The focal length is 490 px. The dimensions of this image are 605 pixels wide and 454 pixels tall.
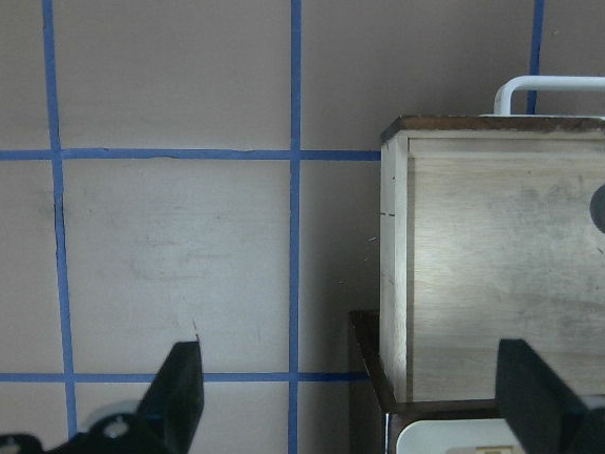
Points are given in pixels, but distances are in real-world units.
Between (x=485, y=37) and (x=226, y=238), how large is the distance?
329 millimetres

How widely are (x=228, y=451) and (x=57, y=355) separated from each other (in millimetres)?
210

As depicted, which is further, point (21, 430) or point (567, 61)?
point (21, 430)

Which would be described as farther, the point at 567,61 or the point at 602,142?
the point at 567,61

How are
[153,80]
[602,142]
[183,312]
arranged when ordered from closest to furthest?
[602,142] < [153,80] < [183,312]

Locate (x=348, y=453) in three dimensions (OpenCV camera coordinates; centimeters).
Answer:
(5.0, 25.0, 54.1)

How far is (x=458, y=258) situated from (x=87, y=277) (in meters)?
0.368

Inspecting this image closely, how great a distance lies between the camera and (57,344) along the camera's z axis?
1.713 feet

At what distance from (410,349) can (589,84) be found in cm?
23.9

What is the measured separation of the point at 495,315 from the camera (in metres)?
0.391

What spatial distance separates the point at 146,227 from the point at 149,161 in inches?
2.65

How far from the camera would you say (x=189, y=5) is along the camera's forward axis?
0.476 meters

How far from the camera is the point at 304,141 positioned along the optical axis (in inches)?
19.47

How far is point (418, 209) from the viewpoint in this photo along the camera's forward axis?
0.390 m

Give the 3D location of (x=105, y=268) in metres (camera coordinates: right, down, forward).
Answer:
(-0.203, 0.043, 0.511)

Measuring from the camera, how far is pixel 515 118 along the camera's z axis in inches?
12.69

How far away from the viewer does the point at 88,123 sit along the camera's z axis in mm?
491

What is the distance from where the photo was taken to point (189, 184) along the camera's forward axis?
0.500m

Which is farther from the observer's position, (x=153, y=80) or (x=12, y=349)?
(x=12, y=349)

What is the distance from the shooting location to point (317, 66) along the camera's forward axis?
0.484 m

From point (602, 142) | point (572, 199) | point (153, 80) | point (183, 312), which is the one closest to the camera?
point (602, 142)

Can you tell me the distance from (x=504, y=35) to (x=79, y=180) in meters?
0.449

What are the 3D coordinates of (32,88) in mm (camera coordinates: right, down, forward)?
(-265, -135, 486)
